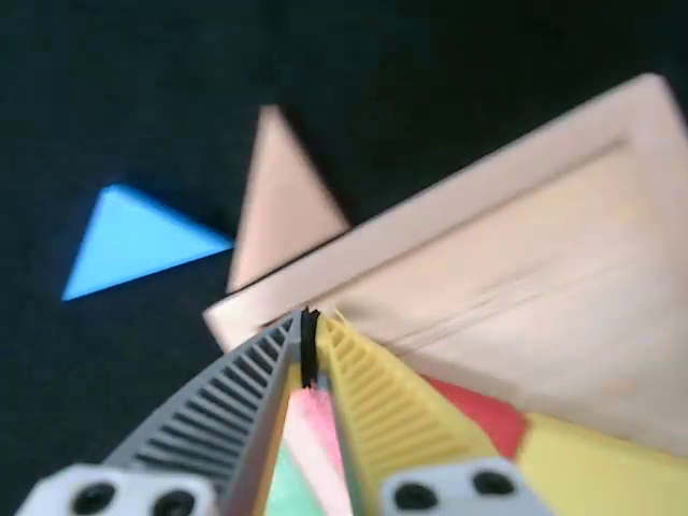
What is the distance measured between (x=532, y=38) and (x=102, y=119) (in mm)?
101

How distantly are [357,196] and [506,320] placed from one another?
0.155 feet

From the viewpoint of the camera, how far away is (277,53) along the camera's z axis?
0.11m

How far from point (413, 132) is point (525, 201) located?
0.100 feet

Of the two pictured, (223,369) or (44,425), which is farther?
(44,425)

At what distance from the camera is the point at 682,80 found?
4.15 inches

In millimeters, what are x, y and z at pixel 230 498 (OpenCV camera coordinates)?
(-15, 35, 71)

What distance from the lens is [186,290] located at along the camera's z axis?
0.412 feet

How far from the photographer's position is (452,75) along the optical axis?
110 millimetres

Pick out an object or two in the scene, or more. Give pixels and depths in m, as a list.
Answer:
- tray (559, 247): 0.115 m
- pale pink triangle (282, 205): 0.112 m
- light blue triangle (134, 240): 0.117 m

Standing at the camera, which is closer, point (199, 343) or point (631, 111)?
point (631, 111)

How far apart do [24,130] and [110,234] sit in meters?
0.04

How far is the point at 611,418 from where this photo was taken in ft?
0.40

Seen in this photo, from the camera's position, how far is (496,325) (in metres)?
0.12

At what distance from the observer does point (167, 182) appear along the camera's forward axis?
0.12 m

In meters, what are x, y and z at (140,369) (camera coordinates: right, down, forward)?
(-0.051, 0.031, 0.131)

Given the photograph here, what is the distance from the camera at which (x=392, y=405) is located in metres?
0.09
